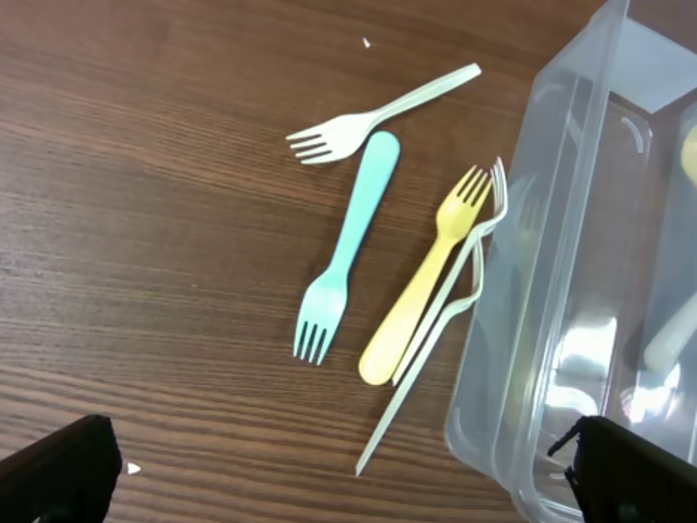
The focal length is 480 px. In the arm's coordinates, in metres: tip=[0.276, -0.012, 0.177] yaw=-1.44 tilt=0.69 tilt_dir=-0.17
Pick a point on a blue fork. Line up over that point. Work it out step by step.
Blue fork: at (348, 244)
Spot straight below the gripper: (265, 388)
Offset right in the picture ≈ 0.047 m
Offset up in the picture ≈ 0.087 m
Picture right, in the arm's axes = (cos(yaw), sin(yaw)) = (cos(-1.44), sin(-1.44)) = (0.130, -0.991)
Picture up, in the arm's axes = (-sin(yaw), cos(yaw)) = (0.991, 0.130)
Move = offset right × picture right + offset up × picture up = 0.047 × (0.130, -0.991) + 0.087 × (0.991, 0.130) = (0.092, -0.035) m
Target = tip + move = (0.276, -0.012) + (0.092, -0.035) = (0.368, -0.047) m
Length of the move = √(0.092² + (-0.035)²) = 0.098 m
Lined up to begin with (within 0.02 m)? 0.098 ≥ 0.02, so no
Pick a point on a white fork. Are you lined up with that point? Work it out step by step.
White fork: at (345, 135)
Spot straight below the gripper: (265, 388)
Offset right in the picture ≈ 0.043 m
Offset up in the picture ≈ 0.161 m
Picture right, in the arm's axes = (cos(yaw), sin(yaw)) = (cos(-1.44), sin(-1.44)) = (0.130, -0.991)
Picture up, in the arm's axes = (-sin(yaw), cos(yaw)) = (0.991, 0.130)
Move = offset right × picture right + offset up × picture up = 0.043 × (0.130, -0.991) + 0.161 × (0.991, 0.130) = (0.165, -0.022) m
Target = tip + move = (0.276, -0.012) + (0.165, -0.022) = (0.441, -0.034) m
Length of the move = √(0.165² + (-0.022)²) = 0.166 m
Lined up (within 0.02 m)? 0.166 ≥ 0.02, so no
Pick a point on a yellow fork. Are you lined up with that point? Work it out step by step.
Yellow fork: at (425, 275)
Spot straight below the gripper: (265, 388)
Offset right in the picture ≈ 0.097 m
Offset up in the picture ≈ 0.070 m
Picture right, in the arm's axes = (cos(yaw), sin(yaw)) = (cos(-1.44), sin(-1.44)) = (0.130, -0.991)
Picture up, in the arm's axes = (-sin(yaw), cos(yaw)) = (0.991, 0.130)
Move = offset right × picture right + offset up × picture up = 0.097 × (0.130, -0.991) + 0.070 × (0.991, 0.130) = (0.082, -0.087) m
Target = tip + move = (0.276, -0.012) + (0.082, -0.087) = (0.358, -0.099) m
Length of the move = √(0.082² + (-0.087)²) = 0.120 m
Lined up (within 0.02 m)? 0.120 ≥ 0.02, so no
